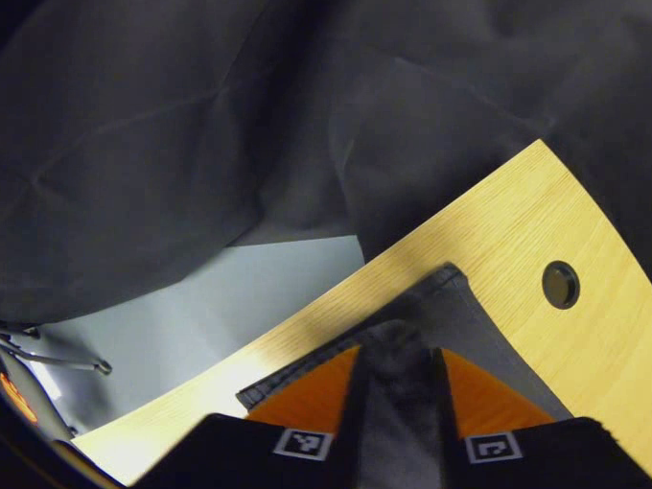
**Is the gap between the camera and pixel (237, 31) smaller than 44 cm?**
Yes.

**Is it pixel (509, 267) or pixel (247, 146) that's farther from the camera? Use a full sentence.**
Of the two, pixel (509, 267) and pixel (247, 146), the farther is pixel (247, 146).

**Estimate depth: pixel (536, 343). Answer in cm. Use a full sentence.**
The depth of pixel (536, 343) is 24.0 cm.

**is pixel (266, 129) closer than 80 cm to the camera**
Yes.

**Let me know the depth of pixel (329, 260). Answer in cm. Use a full sentence.**
From the viewpoint of this photo, pixel (329, 260) is 111.1 cm away.

**From the camera's point of view, is pixel (199, 276) more than 200 cm away?**
No.

**What's the as-the-crow-flies distance from pixel (266, 129) to pixel (247, 146) (cm)? Use a full sentence.**
From pixel (266, 129) to pixel (247, 146) it is 5.0 cm.

